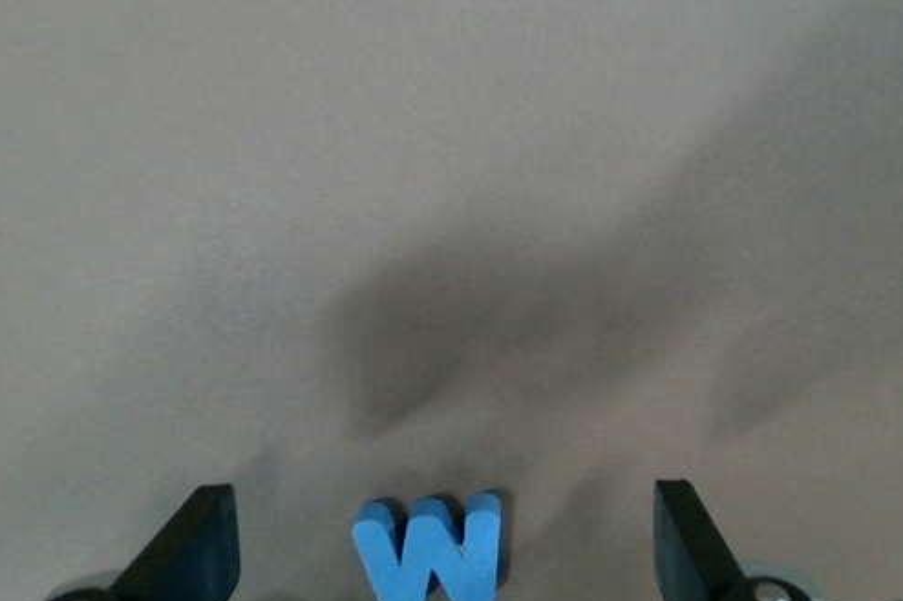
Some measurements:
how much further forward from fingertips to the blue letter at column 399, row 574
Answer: Looks like 1.5 cm.
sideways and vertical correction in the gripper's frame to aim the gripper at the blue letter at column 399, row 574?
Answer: Shift 1.3 cm to the left and 3.0 cm down.
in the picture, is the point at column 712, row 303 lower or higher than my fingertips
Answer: In the picture, the point at column 712, row 303 appears higher than the fingertips.
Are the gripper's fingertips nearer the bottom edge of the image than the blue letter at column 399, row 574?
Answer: No.
